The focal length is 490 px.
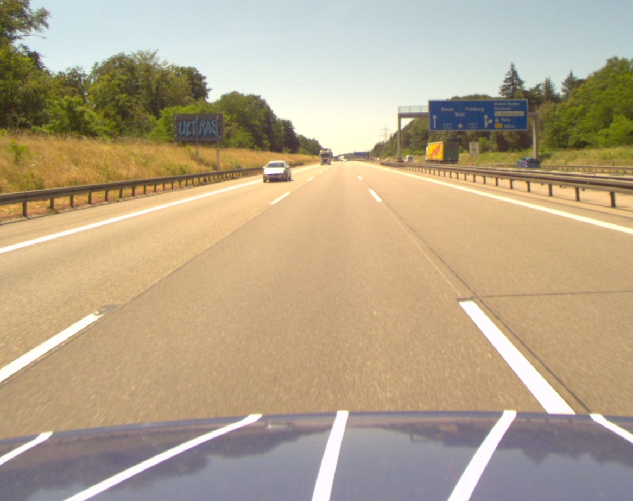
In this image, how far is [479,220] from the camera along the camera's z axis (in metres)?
11.6

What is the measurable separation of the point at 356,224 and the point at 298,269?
184 inches

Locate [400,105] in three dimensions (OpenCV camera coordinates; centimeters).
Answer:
(1228, -2106, 6858)

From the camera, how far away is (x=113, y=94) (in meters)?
75.8

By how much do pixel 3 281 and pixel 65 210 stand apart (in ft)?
36.5

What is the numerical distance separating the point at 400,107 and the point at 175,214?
196 ft

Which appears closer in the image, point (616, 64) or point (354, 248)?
point (354, 248)

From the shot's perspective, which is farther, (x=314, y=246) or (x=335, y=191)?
(x=335, y=191)

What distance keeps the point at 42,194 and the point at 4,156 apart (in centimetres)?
595

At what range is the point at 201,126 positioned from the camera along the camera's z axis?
44.4 metres

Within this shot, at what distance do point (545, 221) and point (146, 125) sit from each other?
246ft

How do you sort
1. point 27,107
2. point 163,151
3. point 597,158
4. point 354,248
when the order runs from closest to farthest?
1. point 354,248
2. point 163,151
3. point 27,107
4. point 597,158

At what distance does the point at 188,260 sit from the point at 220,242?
1699mm

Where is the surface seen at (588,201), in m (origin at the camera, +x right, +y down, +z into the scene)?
(8.48, -1.54, 14.89)

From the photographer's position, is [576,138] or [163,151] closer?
[163,151]

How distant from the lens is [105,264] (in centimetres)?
870

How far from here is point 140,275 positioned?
7708 millimetres

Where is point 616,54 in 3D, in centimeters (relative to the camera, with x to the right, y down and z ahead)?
(4394, -2833, 6618)

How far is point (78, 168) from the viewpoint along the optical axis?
25020 millimetres

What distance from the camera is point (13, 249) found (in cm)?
1067

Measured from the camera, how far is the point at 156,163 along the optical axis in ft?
104

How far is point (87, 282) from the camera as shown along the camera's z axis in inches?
296

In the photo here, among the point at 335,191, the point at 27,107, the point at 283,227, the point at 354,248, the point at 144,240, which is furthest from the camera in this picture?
the point at 27,107
